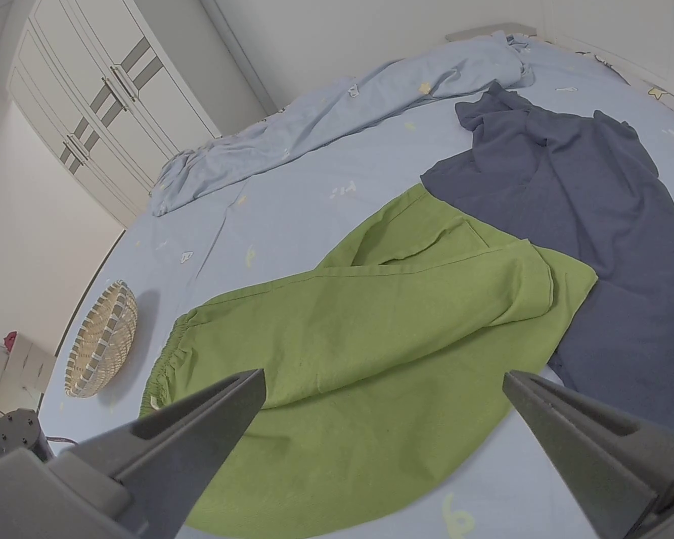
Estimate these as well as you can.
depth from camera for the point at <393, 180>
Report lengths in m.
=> Approximately 0.405 m.
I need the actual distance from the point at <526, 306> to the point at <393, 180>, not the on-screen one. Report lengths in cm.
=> Approximately 29.8 cm.
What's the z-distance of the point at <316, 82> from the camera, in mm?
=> Approximately 1350 mm.
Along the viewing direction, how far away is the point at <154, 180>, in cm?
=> Approximately 150.5 cm.
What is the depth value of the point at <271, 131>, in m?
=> Approximately 0.713 m.
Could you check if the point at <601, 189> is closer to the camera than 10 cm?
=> No.
